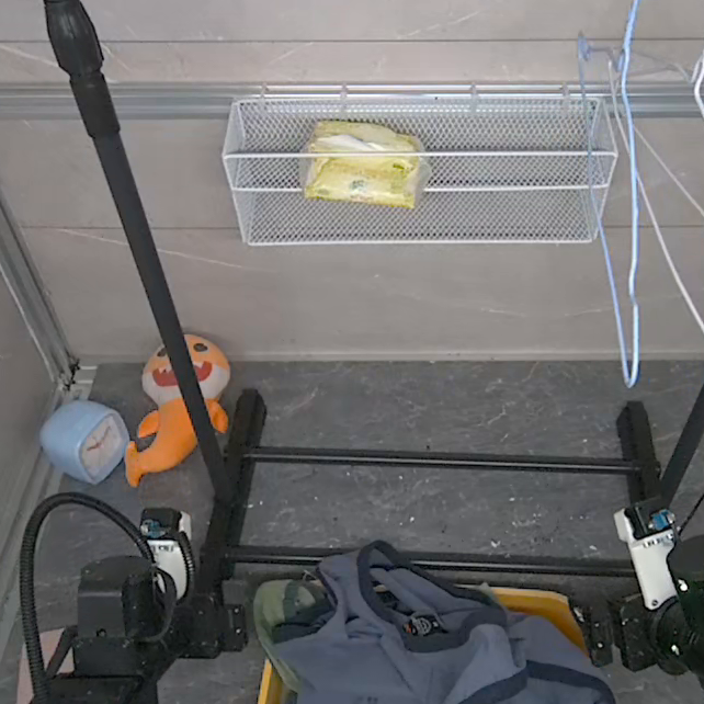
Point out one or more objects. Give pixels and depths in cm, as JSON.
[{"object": "yellow tissue pack", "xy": [349, 160], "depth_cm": 87.9}, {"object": "white wire mesh basket", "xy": [326, 171], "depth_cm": 88.2}]
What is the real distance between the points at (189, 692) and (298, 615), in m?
0.17
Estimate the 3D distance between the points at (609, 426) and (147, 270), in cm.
69.1
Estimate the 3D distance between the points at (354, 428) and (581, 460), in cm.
32.6
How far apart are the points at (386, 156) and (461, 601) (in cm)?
49.4
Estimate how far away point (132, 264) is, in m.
0.74
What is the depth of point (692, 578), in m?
0.60
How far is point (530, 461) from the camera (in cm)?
112.5
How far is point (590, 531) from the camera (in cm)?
104.0
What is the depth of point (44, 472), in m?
1.13
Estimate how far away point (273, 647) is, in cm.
84.0
